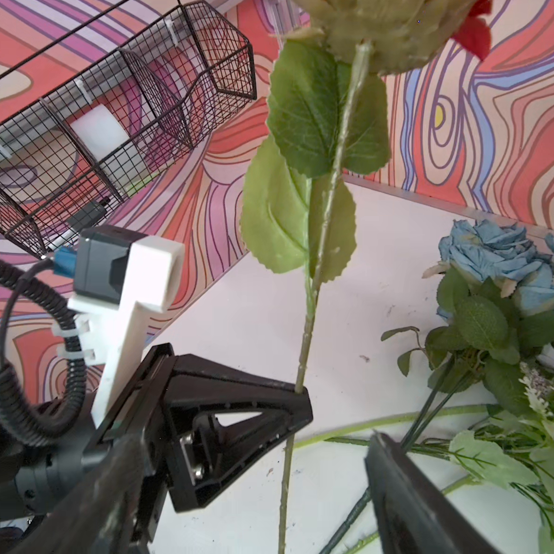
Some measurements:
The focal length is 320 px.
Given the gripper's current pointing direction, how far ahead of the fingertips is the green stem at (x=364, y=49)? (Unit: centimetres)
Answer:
6.7 centimetres along the approach axis.
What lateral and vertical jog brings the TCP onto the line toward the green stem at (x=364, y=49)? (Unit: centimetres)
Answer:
About 4.0 centimetres to the right and 10.3 centimetres up.
